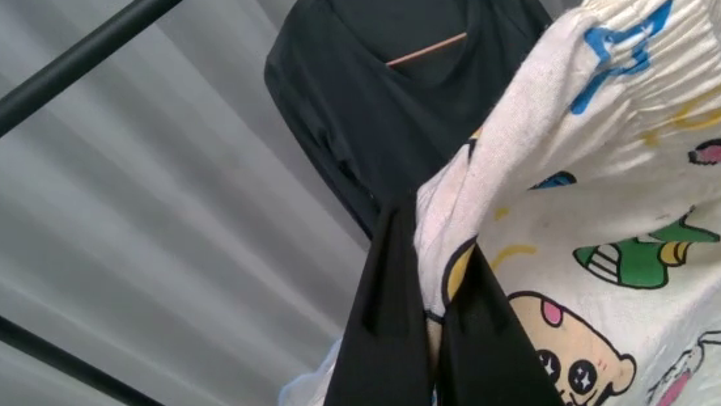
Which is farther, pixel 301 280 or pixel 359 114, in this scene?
pixel 301 280

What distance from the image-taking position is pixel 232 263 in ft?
4.138

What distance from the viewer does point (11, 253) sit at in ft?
3.317

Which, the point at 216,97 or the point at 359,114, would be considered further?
the point at 216,97

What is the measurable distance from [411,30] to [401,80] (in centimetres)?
6.6

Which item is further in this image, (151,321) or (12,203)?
(151,321)

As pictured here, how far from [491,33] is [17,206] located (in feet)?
3.533

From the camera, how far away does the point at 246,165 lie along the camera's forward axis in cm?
118.0

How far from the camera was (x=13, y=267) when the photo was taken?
3.351 ft

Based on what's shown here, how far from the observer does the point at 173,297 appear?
4.024 ft

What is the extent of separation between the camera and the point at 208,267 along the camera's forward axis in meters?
1.235

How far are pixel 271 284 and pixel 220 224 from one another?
0.874 feet

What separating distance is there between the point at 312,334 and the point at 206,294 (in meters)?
0.406

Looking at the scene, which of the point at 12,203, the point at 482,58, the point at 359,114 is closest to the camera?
the point at 482,58

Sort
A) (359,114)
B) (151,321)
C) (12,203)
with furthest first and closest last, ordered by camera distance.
(151,321), (12,203), (359,114)

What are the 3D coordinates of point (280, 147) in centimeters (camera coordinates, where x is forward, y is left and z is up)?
(117.9, 21.6, 15.1)

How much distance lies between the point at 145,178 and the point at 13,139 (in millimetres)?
262

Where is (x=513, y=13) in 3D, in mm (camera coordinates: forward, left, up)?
(458, -167, 206)

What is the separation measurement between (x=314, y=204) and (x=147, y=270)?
487mm

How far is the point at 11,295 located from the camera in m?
1.035

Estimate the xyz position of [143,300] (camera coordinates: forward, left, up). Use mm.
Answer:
(1191, 598, -270)

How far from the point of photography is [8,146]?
0.935m

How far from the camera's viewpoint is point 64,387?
46.16 inches
